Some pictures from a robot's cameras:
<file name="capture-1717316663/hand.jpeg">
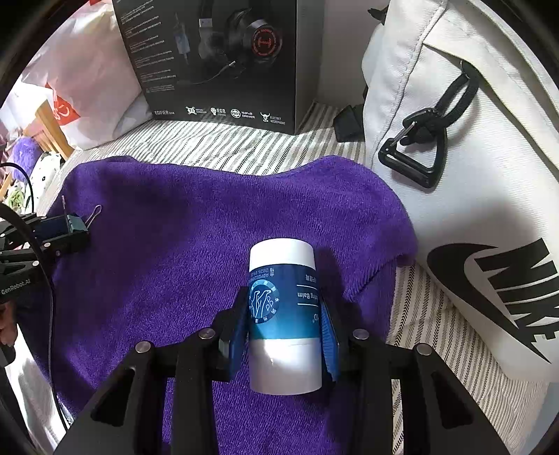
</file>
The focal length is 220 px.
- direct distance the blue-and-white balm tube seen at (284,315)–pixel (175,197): 11.8 centimeters
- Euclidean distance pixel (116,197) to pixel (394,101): 23.0 centimeters
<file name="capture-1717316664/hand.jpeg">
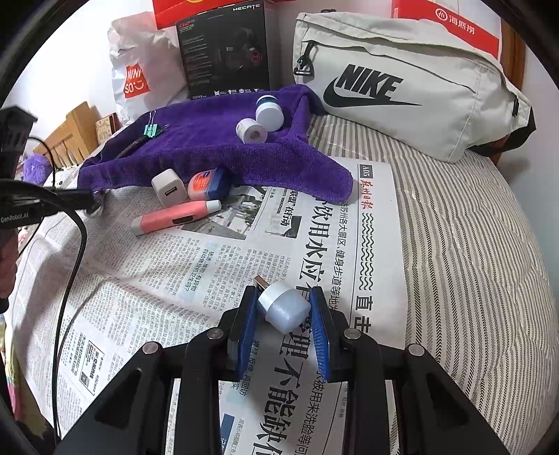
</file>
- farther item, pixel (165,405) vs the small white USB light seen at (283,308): the small white USB light seen at (283,308)
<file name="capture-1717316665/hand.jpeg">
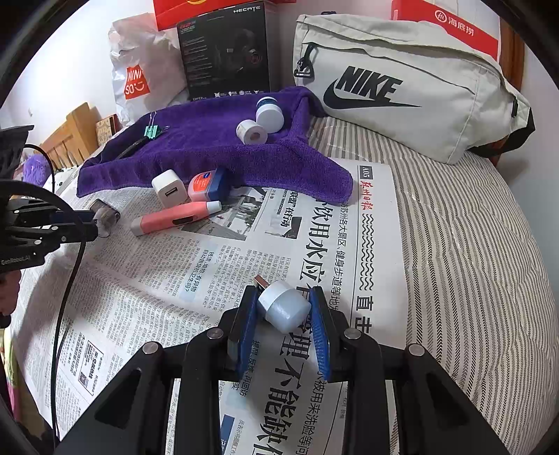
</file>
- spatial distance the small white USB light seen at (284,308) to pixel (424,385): 7.2 centimeters
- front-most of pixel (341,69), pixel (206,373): pixel (206,373)
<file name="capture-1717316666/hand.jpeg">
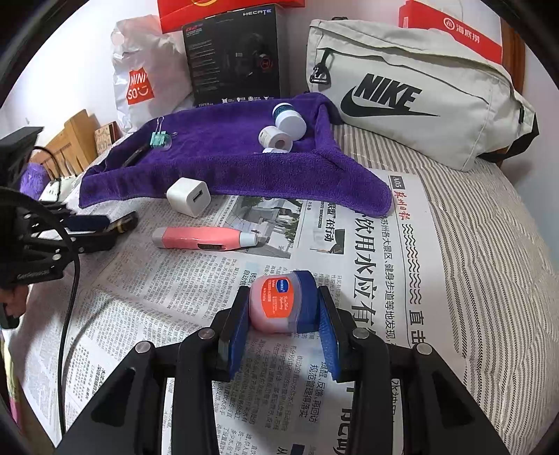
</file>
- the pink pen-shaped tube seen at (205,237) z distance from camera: 14.8 centimeters
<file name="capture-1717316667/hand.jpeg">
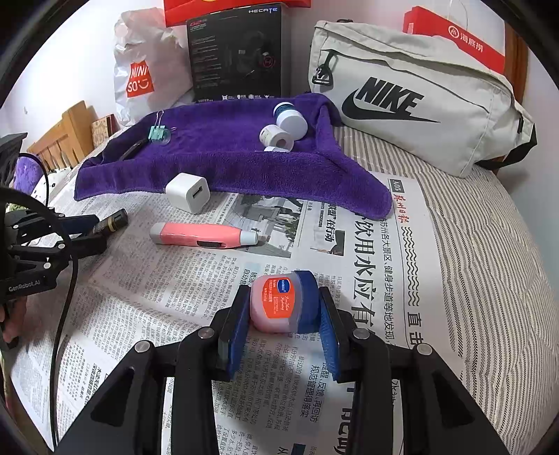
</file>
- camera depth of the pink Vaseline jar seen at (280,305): 10.4 centimeters
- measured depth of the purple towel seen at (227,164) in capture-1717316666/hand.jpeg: 17.1 centimeters
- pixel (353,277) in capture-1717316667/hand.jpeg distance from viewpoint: 13.4 centimeters
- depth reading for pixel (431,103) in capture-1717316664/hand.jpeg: 17.9 centimeters
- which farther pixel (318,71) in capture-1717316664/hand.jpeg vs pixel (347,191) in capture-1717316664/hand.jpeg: pixel (318,71) in capture-1717316664/hand.jpeg
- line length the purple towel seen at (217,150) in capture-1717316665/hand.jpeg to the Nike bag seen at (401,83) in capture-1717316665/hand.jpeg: 24.0 centimeters
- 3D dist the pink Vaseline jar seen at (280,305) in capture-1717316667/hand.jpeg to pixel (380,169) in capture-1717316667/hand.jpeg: 20.0 centimeters
